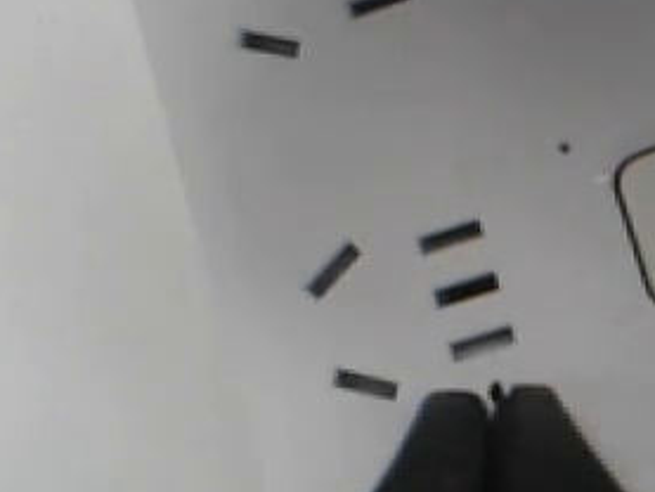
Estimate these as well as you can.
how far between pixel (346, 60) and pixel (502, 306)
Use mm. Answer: The actual distance between pixel (346, 60) and pixel (502, 306) is close to 36 mm.
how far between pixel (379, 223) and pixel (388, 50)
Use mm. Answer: The actual distance between pixel (379, 223) and pixel (388, 50) is close to 21 mm.
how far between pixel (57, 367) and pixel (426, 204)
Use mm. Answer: The actual distance between pixel (57, 367) and pixel (426, 204) is close to 60 mm.
